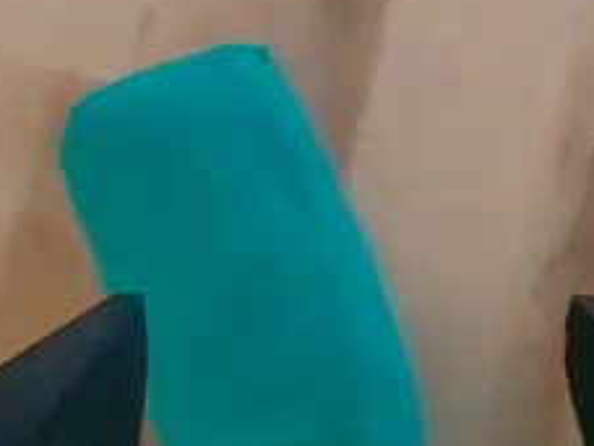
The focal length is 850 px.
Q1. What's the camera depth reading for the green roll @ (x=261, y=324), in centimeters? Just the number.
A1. 14

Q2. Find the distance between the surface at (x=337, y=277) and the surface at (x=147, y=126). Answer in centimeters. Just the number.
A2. 4

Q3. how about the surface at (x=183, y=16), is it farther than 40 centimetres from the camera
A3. no

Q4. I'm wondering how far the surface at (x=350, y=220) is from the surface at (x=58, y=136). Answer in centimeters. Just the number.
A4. 6

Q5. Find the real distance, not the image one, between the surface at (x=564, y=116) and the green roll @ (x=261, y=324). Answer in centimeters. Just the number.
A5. 7

